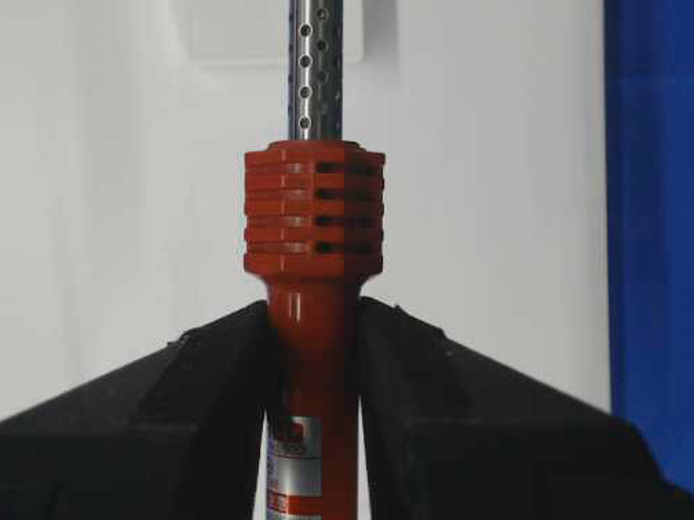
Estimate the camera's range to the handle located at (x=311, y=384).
Around 0.149 meters.
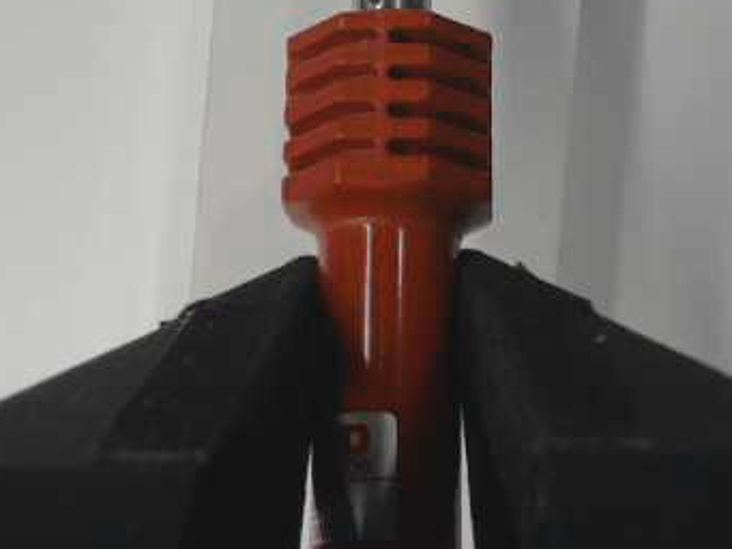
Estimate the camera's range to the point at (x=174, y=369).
Around 0.107 meters.
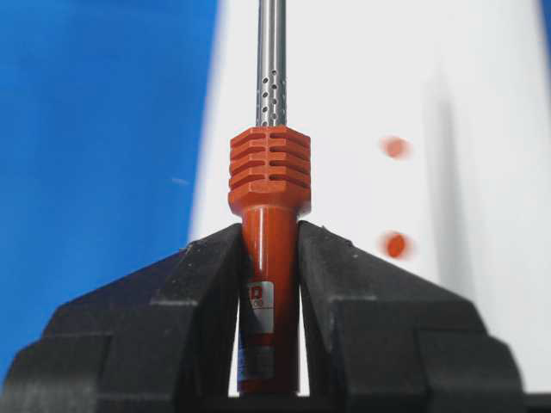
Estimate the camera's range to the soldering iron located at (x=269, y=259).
Around 0.147 meters.
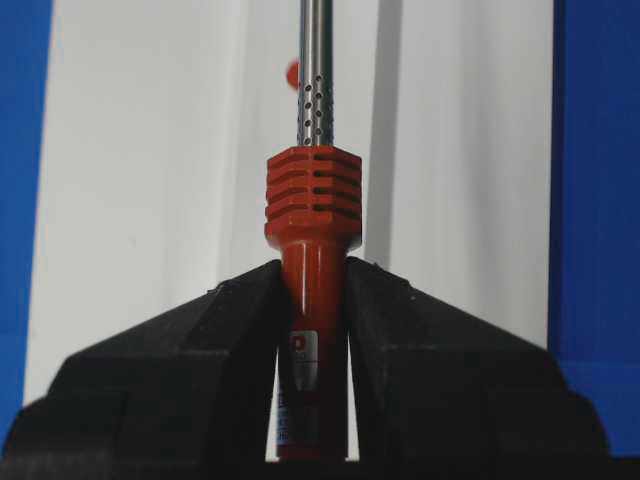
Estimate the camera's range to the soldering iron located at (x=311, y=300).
Around 0.147 meters.
